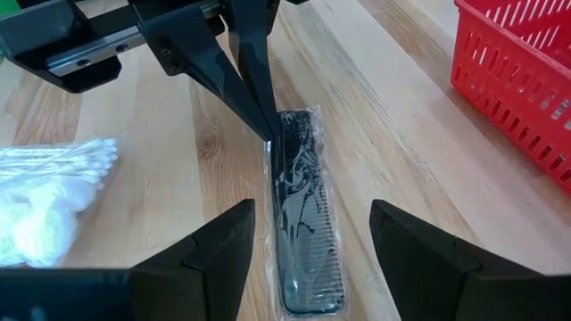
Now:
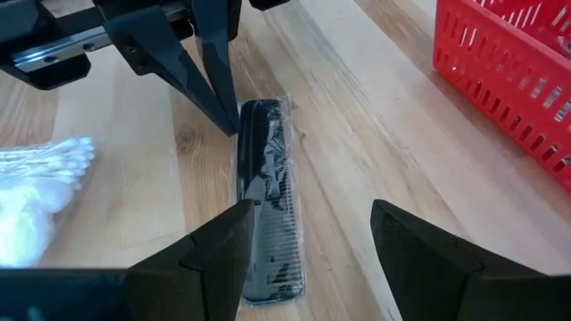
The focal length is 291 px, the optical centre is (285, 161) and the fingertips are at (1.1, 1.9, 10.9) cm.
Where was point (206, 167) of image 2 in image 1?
[226, 173]
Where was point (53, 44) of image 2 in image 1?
[87, 46]
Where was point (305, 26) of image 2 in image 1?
[324, 38]
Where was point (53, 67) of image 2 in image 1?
[84, 70]
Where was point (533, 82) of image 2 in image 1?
[553, 105]
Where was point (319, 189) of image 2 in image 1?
[341, 200]
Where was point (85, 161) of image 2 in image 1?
[108, 162]
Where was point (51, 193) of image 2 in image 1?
[77, 192]
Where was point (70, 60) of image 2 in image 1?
[101, 62]
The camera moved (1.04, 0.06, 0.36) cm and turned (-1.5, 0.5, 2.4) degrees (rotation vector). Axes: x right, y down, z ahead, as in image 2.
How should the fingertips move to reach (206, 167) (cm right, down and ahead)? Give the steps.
Same point in image 1: (226, 173)
Lens distortion: small
Corrected for the turn = (226, 173) rotated by (1.5, -0.5, -2.4) degrees = (224, 168)
Shift in x = 224 - 206 = 18 px
Pixels from centre = 224 - 285 = -61 px
Depth = (focal length * move right - pixels from centre * move ahead) / shift = (291 * 1.04 - (-61) * 0.36) / 18 = (302.64 - (-21.96)) / 18 = 324.6 / 18 = 18.0 cm
Right of the camera = (x - centre x) * depth / focal length = (206 - 285) * 18.0 / 291 = -4.9 cm
Down from the camera = (y - centre y) * depth / focal length = (167 - 161) * 18.0 / 291 = 0.4 cm
Offset = (right, down, depth) - fingertips = (-4.9, 0.4, 18.0) - (1.1, 1.9, 10.9) = (-6.0, -1.5, 7.1) cm
Is that point where the fingertips would close? no
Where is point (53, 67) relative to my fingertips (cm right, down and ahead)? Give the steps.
Same point in image 1: (84, 70)
Lens distortion: small
Corrected for the turn = (84, 70) rotated by (1.5, -0.5, -2.4) degrees = (75, 70)
Shift in x = 75 - 53 = 22 px
Pixels from centre = 75 - 285 = -210 px
Depth = (focal length * move right - pixels from centre * move ahead) / shift = (291 * 1.04 - (-210) * 0.36) / 22 = (302.64 - (-75.6)) / 22 = 378.24 / 22 = 17.2 cm
Right of the camera: about -13.9 cm
Down from the camera: about -5.7 cm
Offset = (right, down, depth) - fingertips = (-13.9, -5.7, 17.2) - (1.1, 1.9, 10.9) = (-15.0, -7.6, 6.3) cm
Is that point where the fingertips would close? no
